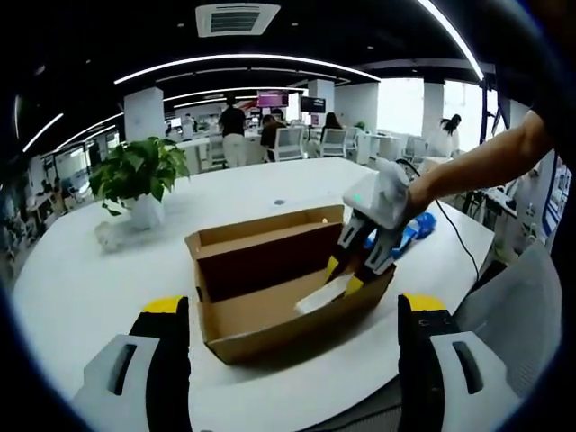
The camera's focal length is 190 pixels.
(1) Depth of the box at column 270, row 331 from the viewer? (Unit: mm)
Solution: Roughly 185 mm.
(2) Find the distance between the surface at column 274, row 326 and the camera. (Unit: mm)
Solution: 182 mm, roughly.
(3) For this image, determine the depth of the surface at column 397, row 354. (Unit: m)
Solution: 0.20 m.
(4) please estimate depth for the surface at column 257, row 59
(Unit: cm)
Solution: 387 cm or so.
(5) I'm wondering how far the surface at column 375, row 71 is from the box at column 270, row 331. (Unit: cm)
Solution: About 675 cm.
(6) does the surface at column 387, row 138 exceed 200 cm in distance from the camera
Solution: Yes
